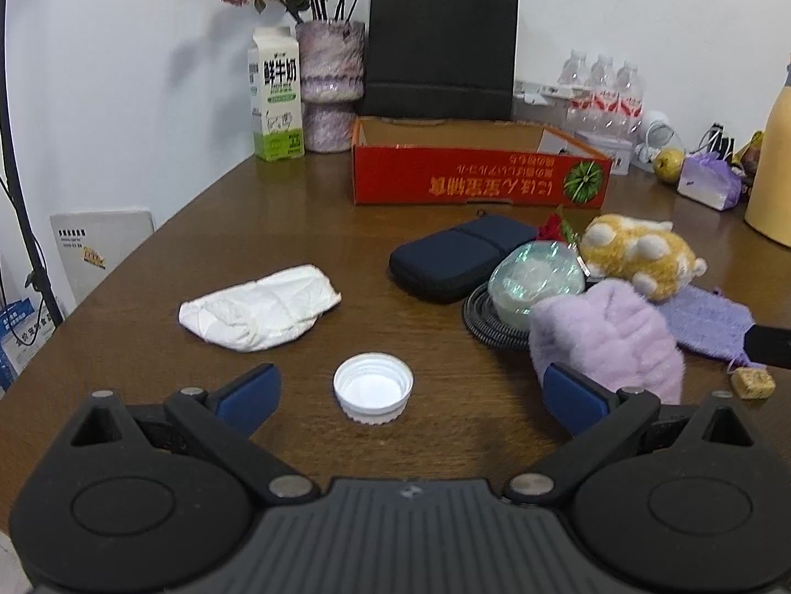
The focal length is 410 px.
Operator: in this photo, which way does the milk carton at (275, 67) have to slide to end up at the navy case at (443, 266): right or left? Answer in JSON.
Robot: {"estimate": "right"}
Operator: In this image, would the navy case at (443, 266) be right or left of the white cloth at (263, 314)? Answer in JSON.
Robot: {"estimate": "right"}
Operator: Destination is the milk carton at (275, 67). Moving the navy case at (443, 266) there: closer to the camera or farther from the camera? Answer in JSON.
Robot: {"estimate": "farther"}
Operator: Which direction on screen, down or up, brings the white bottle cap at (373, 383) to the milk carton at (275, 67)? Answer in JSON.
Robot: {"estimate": "up"}
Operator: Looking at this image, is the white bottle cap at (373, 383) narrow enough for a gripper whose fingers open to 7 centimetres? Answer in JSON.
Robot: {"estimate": true}
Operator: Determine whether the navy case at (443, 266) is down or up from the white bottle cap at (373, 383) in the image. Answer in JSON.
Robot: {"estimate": "up"}
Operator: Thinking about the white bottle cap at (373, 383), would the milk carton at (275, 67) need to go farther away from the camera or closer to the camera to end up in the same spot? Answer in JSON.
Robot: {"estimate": "closer"}
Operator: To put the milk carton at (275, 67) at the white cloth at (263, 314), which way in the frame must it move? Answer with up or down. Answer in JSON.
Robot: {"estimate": "down"}
